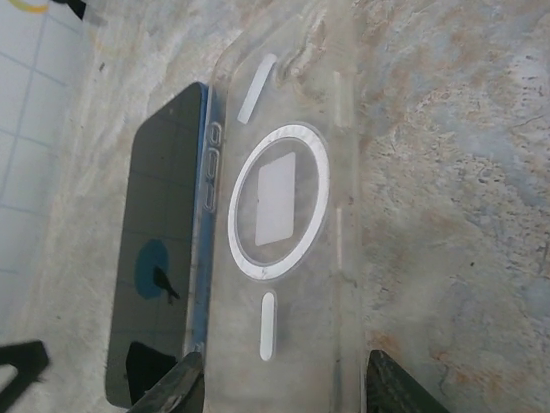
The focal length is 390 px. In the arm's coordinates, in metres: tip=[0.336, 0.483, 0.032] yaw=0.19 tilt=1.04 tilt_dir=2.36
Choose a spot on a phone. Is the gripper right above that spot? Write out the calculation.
Phone: pixel (155, 295)
Where the gripper would land: (335, 372)
Offset right in the picture ≈ -0.087 m
Offset up in the picture ≈ 0.031 m
Picture right, in the arm's axes = (cos(yaw), sin(yaw)) = (cos(0.19), sin(0.19)) = (0.982, 0.189)
Picture up, in the arm's axes = (-sin(yaw), cos(yaw)) = (-0.189, 0.982)
Move = offset right · picture right + offset up · picture up = -0.087 · (0.982, 0.189) + 0.031 · (-0.189, 0.982) = (-0.091, 0.014) m
Target = tip + move = (0.336, 0.483) + (-0.091, 0.014) = (0.245, 0.497) m
Length of the move = √((-0.091)² + 0.014²) = 0.092 m
Lined up (within 0.02 m)? 0.092 ≥ 0.02, so no
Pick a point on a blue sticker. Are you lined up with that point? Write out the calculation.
Blue sticker: pixel (152, 255)
Where the gripper would land: (335, 372)
Offset right in the picture ≈ -0.092 m
Offset up in the picture ≈ 0.050 m
Picture right, in the arm's axes = (cos(yaw), sin(yaw)) = (cos(0.19), sin(0.19)) = (0.982, 0.189)
Picture up, in the arm's axes = (-sin(yaw), cos(yaw)) = (-0.189, 0.982)
Move = offset right · picture right + offset up · picture up = -0.092 · (0.982, 0.189) + 0.050 · (-0.189, 0.982) = (-0.100, 0.032) m
Target = tip + move = (0.336, 0.483) + (-0.100, 0.032) = (0.236, 0.515) m
Length of the move = √((-0.100)² + 0.032²) = 0.105 m
Lined up (within 0.02 m)? 0.105 ≥ 0.02, so no
